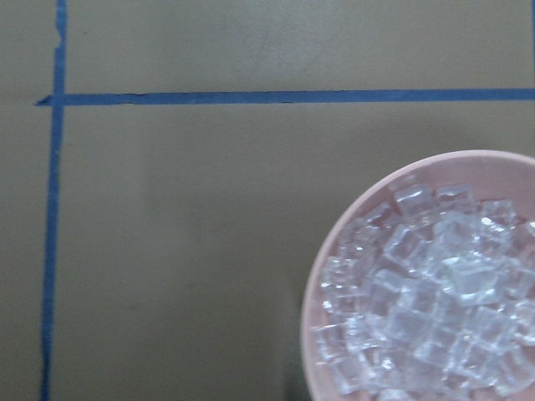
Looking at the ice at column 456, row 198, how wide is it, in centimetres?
2.5 centimetres
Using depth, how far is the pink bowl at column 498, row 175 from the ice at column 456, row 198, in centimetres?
3.3 centimetres
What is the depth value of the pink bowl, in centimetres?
24.4 centimetres
